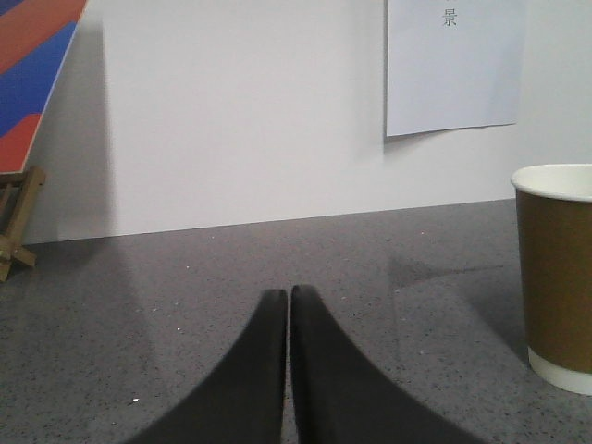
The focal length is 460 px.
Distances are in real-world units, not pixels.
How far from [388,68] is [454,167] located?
6.85 inches

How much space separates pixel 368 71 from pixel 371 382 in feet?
1.99

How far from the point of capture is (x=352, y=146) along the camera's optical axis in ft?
2.17

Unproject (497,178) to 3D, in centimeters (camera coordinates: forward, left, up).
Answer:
(67.4, -30.7, 3.6)

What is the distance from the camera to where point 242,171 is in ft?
2.20

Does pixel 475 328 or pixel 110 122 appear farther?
pixel 110 122

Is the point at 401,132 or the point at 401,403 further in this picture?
the point at 401,132

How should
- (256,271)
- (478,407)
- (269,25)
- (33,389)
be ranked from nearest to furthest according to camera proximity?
(478,407), (33,389), (256,271), (269,25)

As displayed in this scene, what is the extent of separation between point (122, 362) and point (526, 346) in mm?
305

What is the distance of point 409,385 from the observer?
12.00 inches

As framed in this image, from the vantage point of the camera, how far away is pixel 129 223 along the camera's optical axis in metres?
0.69

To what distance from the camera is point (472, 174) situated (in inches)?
26.47

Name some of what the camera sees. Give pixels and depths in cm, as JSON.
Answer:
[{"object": "red-and-blue striped board", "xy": [32, 65], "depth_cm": 48.4}, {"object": "wooden easel", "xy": [18, 222], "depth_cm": 58.7}, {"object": "white paper sheet", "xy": [452, 65], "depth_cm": 62.8}]

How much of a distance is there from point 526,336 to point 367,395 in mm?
297

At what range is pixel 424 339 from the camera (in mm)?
354

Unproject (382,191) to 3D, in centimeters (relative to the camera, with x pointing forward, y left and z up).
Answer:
(68.0, -14.1, 1.7)

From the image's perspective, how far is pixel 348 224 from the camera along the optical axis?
0.64 m

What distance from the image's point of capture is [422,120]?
0.65 metres
